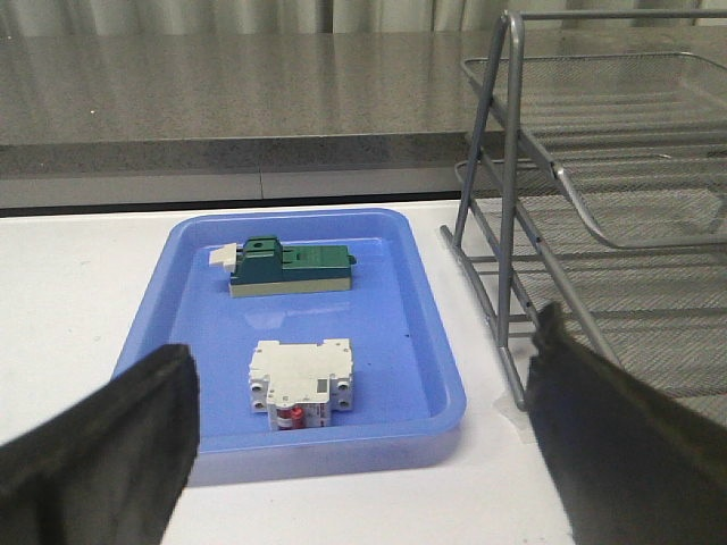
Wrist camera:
Prompt: Looking at this photo, would you say the spot at (x=190, y=439) is nearer to the camera than the spot at (x=567, y=157)?
Response: yes

Prompt: The spot at (x=64, y=510) closer than 30 mm to the lens?
Response: no

Prompt: Less than 910 mm between the lens and the spot at (x=661, y=326)?
Response: yes

Prompt: So how far is the spot at (x=55, y=360) from the spot at (x=64, y=510)? Roughly is fine.
Response: 479 mm

Prompt: Give me the depth of the spot at (x=215, y=34). Roughly is fine.
Response: 1179 mm

